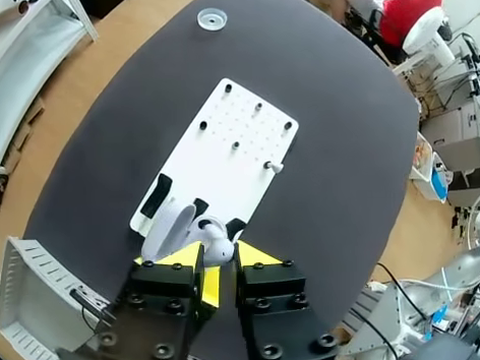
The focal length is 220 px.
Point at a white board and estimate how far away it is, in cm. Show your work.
Pixel: (214, 171)
Edges: (175, 148), (257, 204)
Span in the image = sqrt((257 - 175)^2 + (204 - 148)^2) = 99 px
True span ≈ 15.7 cm
Distance from the camera = focal length * true span / span in the image = 220 * 15.7 / 99 = 34.9 cm
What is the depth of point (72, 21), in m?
0.915
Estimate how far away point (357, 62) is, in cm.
41.4
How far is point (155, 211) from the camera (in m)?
0.297
